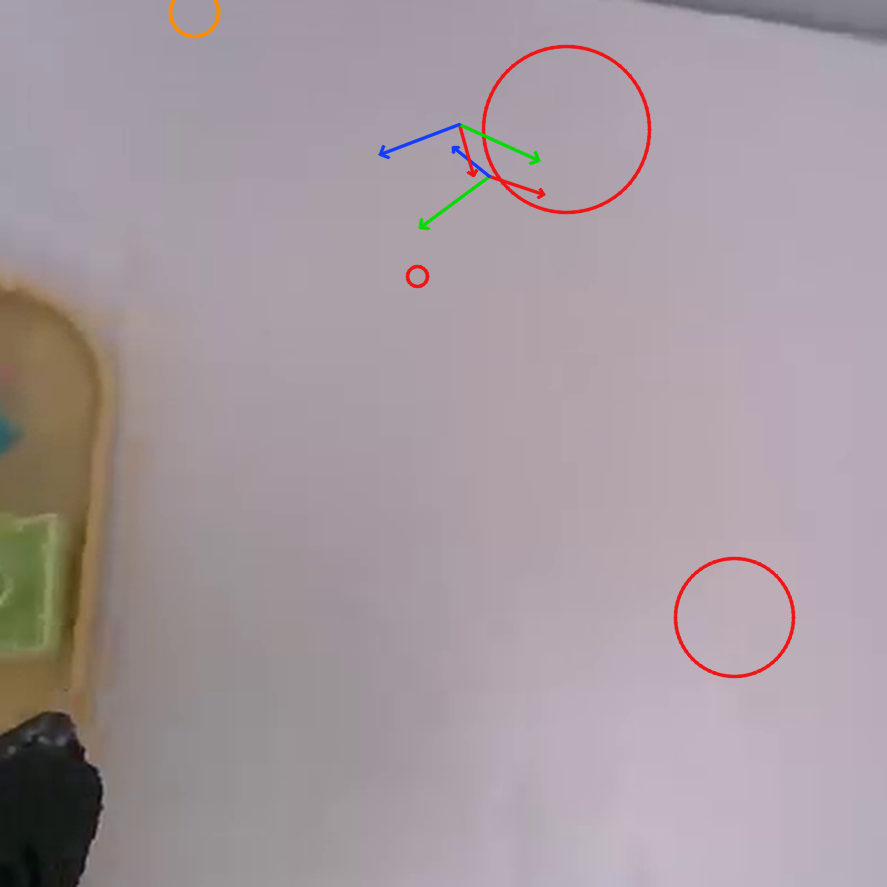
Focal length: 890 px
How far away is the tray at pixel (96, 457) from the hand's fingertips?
18.3cm.

